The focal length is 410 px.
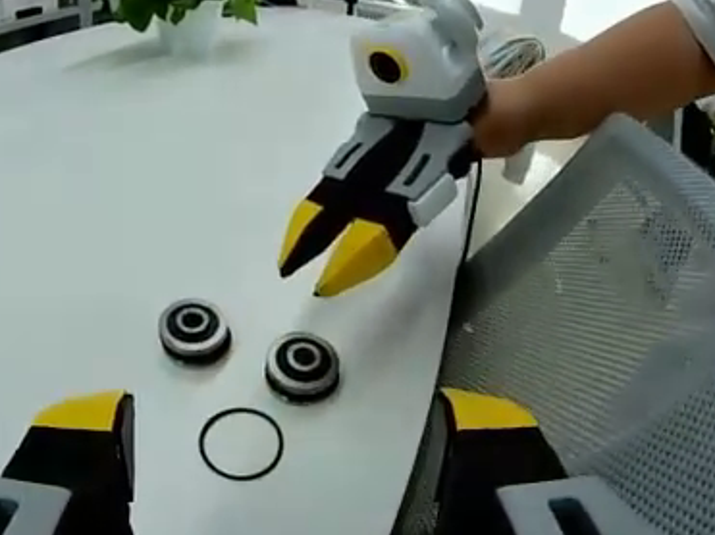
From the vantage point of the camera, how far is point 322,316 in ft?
0.909

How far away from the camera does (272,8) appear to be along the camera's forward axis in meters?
1.486

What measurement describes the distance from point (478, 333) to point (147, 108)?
1.663ft

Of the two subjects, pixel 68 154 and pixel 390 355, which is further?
pixel 68 154

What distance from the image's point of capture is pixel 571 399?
0.206 m

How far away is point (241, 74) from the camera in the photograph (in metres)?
0.658

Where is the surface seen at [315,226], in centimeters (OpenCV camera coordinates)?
(-2.5, -2.4, 23.7)

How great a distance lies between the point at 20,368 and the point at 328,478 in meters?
0.193

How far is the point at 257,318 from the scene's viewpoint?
0.864 feet

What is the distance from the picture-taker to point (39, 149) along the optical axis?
14.21 inches

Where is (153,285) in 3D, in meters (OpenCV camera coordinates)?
(-0.142, 0.016, 0.261)

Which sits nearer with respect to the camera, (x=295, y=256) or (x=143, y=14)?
(x=295, y=256)

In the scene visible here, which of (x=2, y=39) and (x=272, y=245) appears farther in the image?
(x=2, y=39)

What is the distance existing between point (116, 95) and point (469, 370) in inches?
24.10

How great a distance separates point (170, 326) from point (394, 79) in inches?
7.78

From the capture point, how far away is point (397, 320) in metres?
0.290

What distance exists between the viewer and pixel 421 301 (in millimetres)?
309
